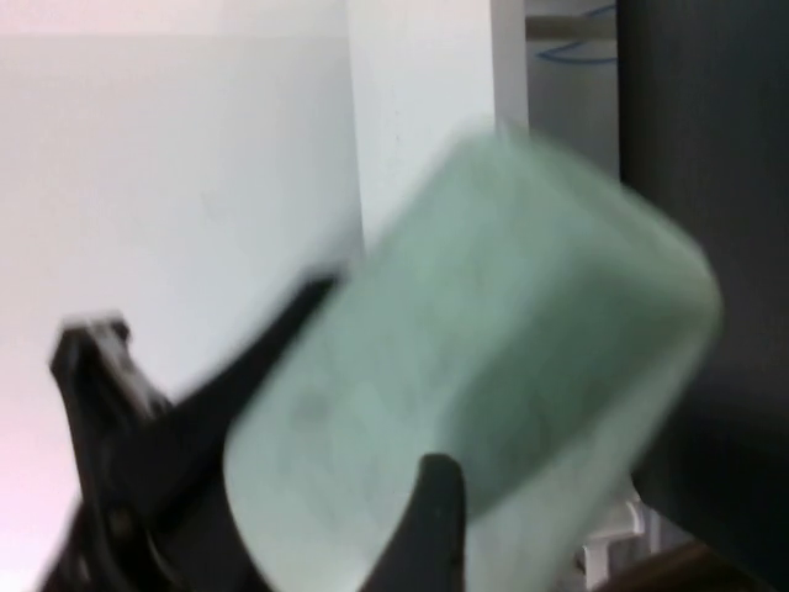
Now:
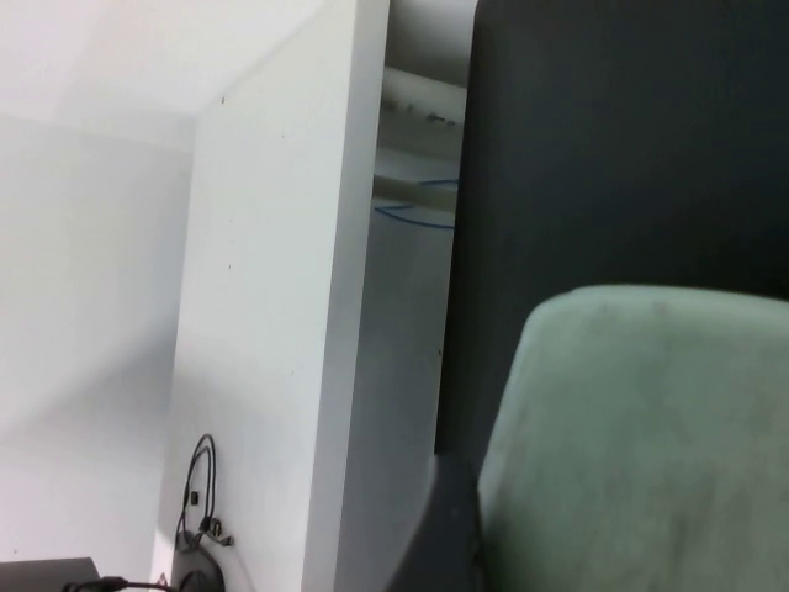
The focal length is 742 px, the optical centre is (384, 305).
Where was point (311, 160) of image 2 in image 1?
[461, 12]
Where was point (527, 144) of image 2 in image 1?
out of view
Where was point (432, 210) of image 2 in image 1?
[597, 43]
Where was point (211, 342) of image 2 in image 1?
[394, 218]
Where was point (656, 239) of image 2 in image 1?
out of view
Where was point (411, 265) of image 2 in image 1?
[581, 107]
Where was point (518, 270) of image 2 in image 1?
[693, 80]
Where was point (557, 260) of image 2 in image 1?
[735, 59]
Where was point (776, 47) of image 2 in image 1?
out of view
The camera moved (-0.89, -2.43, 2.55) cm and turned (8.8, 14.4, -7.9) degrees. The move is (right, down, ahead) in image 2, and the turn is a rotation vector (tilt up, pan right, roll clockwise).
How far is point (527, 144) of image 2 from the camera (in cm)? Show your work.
Match in image 1: out of view, so can't triangulate
Estimated depth ~ 53.3 cm
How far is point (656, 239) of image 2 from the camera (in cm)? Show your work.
Match in image 1: out of view, so can't triangulate
Estimated depth ~ 42.6 cm
